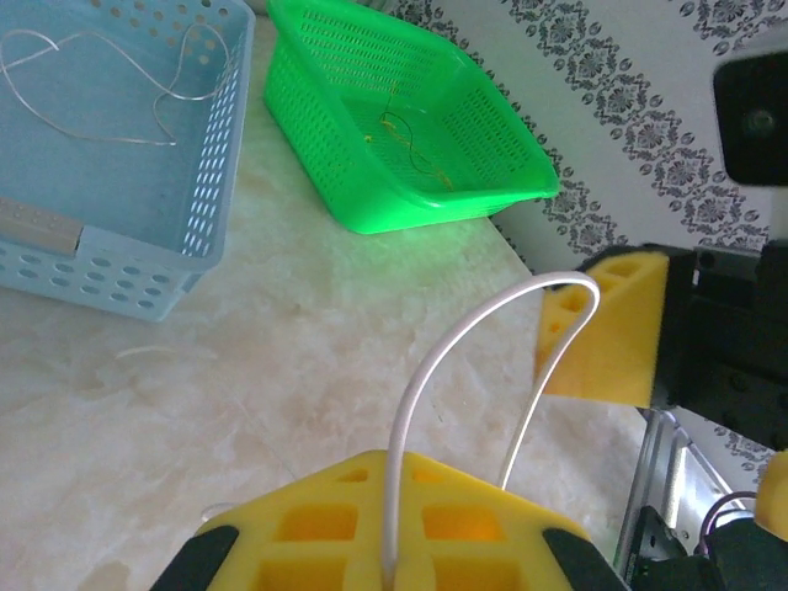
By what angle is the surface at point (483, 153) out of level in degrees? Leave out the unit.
80

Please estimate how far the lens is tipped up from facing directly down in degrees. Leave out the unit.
52

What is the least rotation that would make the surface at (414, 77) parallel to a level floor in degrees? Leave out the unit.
78

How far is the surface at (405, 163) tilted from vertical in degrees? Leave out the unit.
89

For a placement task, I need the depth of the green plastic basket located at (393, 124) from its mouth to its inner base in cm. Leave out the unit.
9.1

